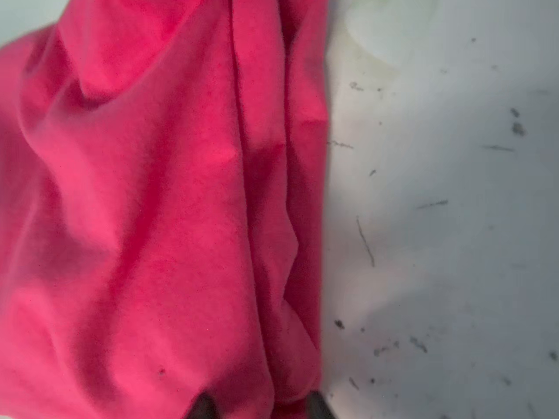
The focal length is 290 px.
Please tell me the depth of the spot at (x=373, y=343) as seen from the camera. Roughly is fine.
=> 11 cm
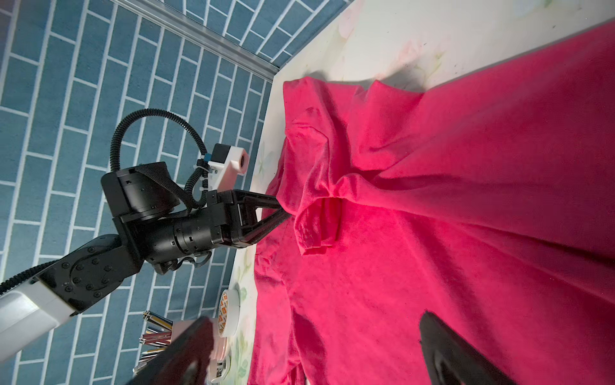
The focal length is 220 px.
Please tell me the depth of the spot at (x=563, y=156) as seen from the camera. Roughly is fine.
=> 10 cm
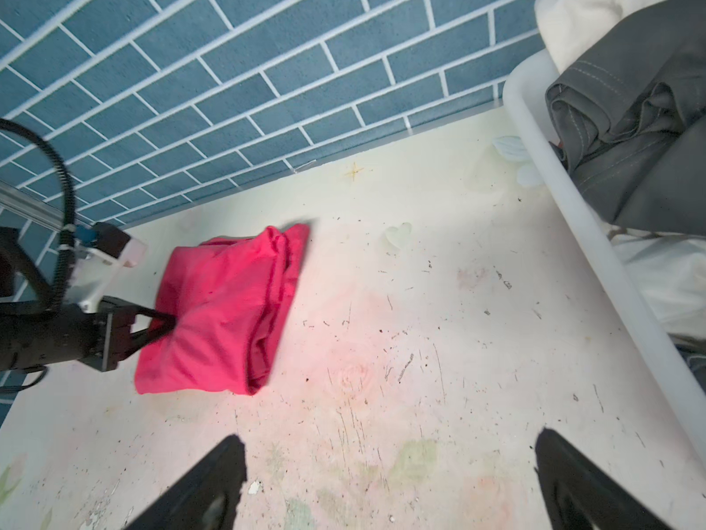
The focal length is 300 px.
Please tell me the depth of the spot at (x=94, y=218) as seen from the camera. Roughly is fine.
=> 74 cm
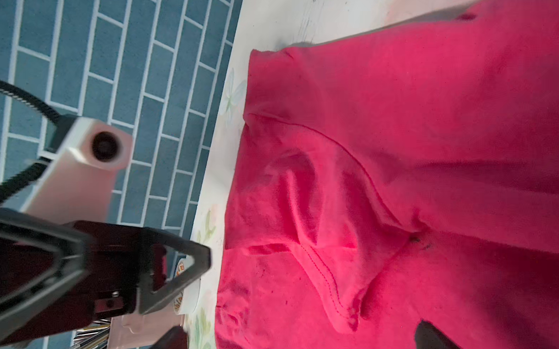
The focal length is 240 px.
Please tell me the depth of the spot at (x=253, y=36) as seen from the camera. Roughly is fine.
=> 41 cm
